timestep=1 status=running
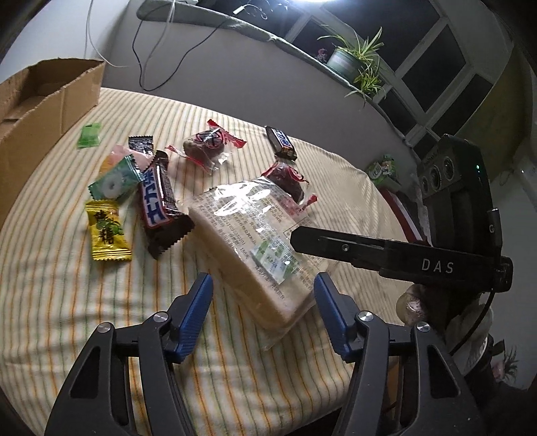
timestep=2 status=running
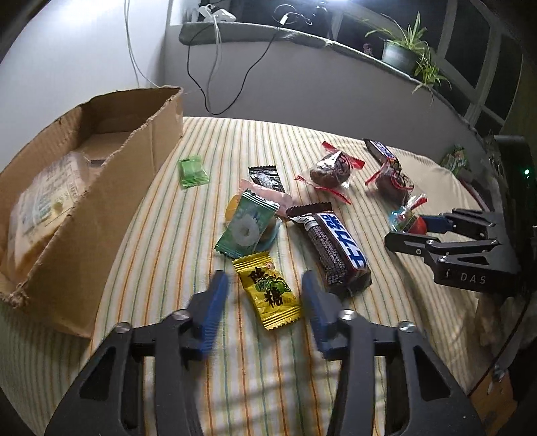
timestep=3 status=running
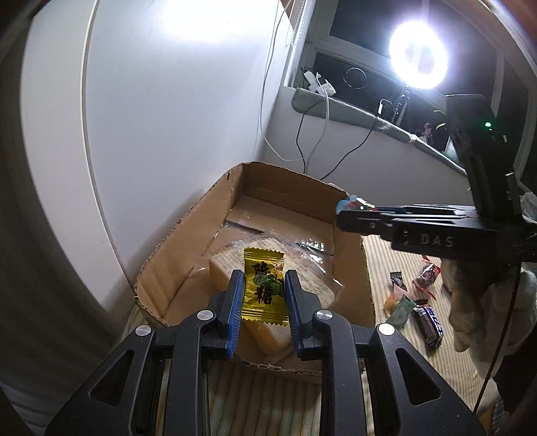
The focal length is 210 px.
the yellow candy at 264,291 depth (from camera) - 4.4 inches
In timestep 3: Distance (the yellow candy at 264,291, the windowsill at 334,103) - 24.4 inches
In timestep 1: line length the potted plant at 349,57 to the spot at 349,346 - 32.8 inches
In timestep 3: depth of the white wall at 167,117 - 5.6 inches
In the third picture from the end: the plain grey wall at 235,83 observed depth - 21.0 inches
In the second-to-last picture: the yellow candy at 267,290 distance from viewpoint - 4.4 inches
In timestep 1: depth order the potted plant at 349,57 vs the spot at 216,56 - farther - The potted plant at 349,57
